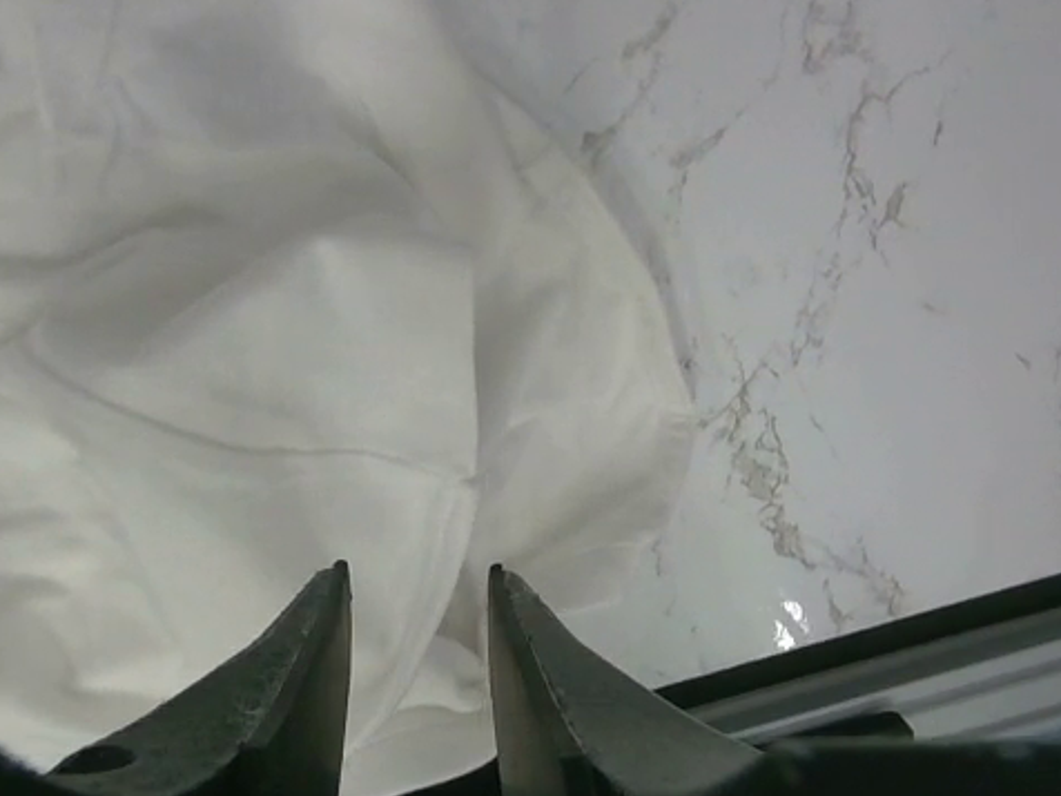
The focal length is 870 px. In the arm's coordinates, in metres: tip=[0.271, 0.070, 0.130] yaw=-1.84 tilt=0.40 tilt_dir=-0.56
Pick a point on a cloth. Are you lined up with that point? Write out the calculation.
Cloth: pixel (157, 288)
Spot straight below the gripper: (384, 425)
Offset right in the picture ≈ -0.052 m
Offset up in the picture ≈ 0.030 m
Picture right, in the arm's axes = (cos(yaw), sin(yaw)) = (cos(-1.84), sin(-1.84)) = (-0.266, -0.964)
Picture up, in the arm's axes = (-sin(yaw), cos(yaw)) = (0.964, -0.266)
Move = offset right · picture right + offset up · picture up = -0.052 · (-0.266, -0.964) + 0.030 · (0.964, -0.266) = (0.043, 0.042) m
Target = tip + move = (0.271, 0.070) + (0.043, 0.042) = (0.314, 0.112) m
Distance to move = √(0.043² + 0.042²) = 0.060 m
Lined up (within 0.02 m)? 0.060 ≥ 0.02, so no
